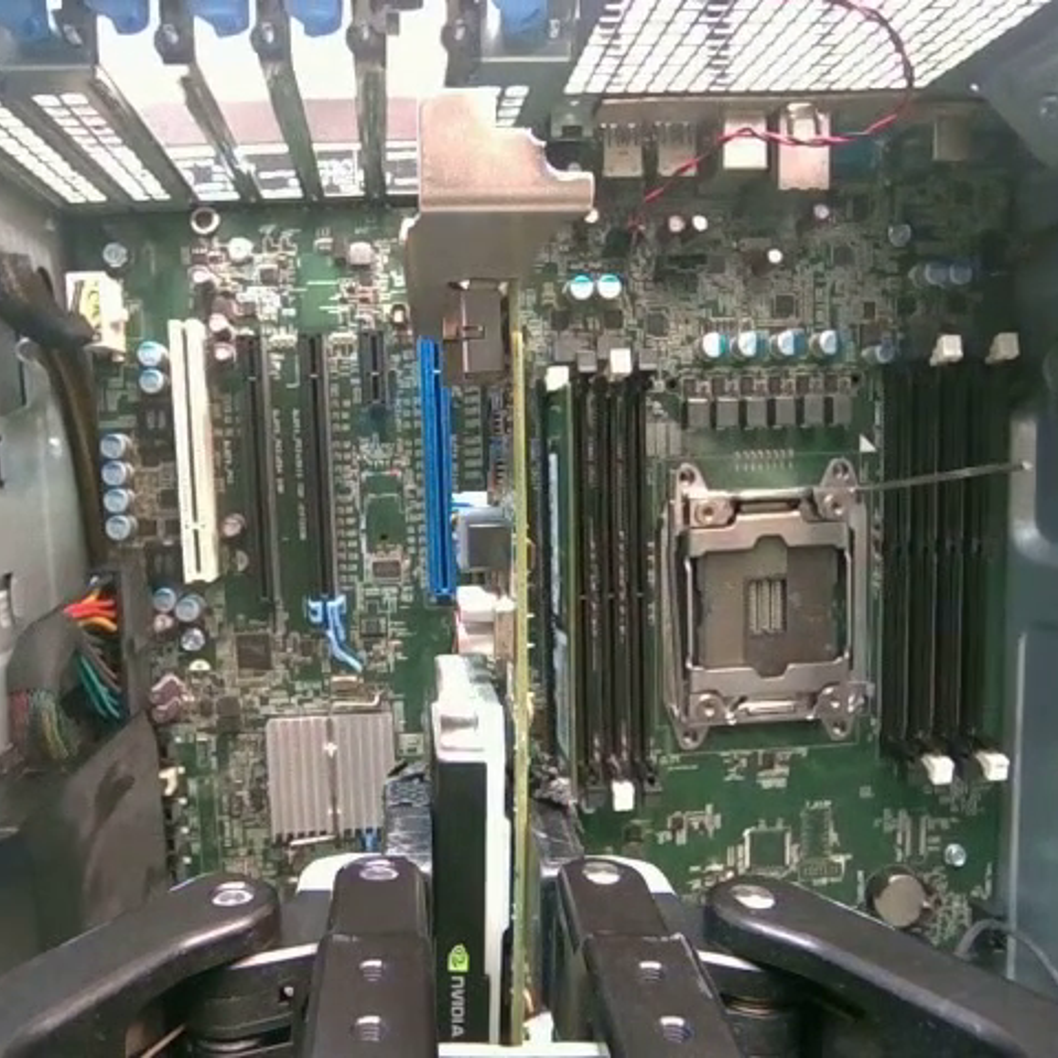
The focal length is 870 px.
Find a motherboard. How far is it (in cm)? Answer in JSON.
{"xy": [765, 616], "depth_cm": 30.9}
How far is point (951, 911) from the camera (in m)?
0.325
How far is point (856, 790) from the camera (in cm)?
31.9
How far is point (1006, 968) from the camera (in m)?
0.322
